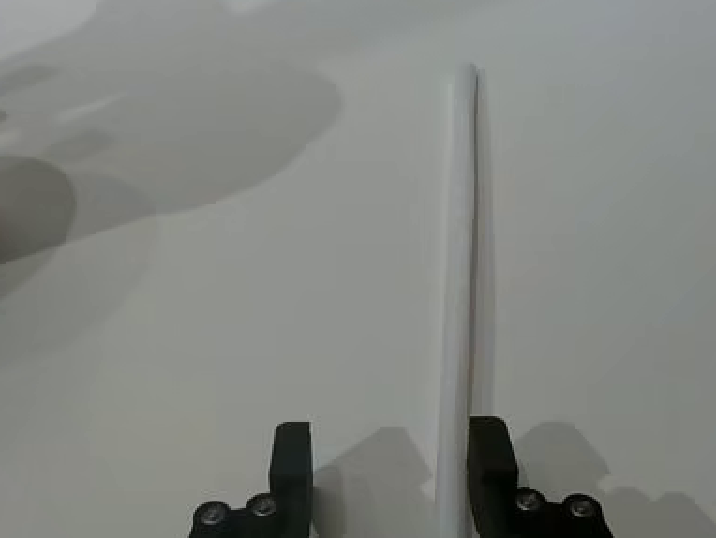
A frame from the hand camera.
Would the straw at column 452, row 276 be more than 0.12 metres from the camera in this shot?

Yes.

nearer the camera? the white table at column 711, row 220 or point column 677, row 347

Point column 677, row 347 is in front.

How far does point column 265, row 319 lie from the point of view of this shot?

It's roughly 21.8 centimetres from the lens.

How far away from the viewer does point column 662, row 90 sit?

Its depth is about 28.7 centimetres.

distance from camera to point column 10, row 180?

28.1 centimetres or so.

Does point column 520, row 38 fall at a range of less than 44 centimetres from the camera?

Yes.

